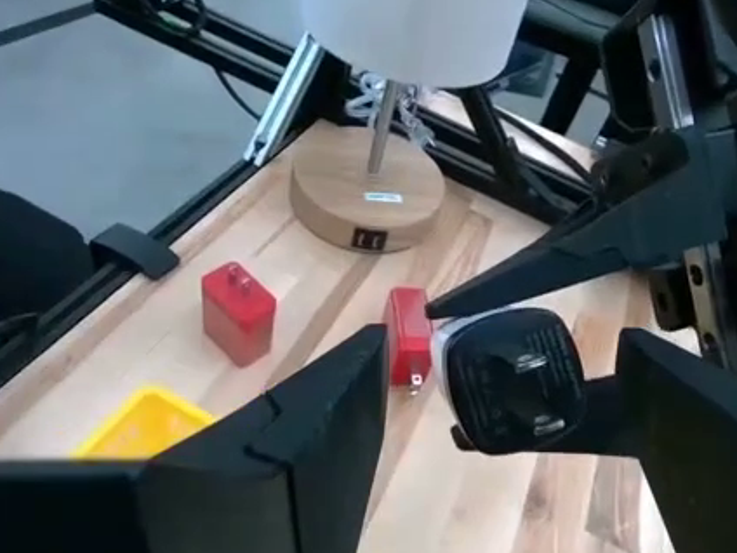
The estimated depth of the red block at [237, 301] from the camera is 36.0 cm.
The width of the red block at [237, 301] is 6.5 cm.
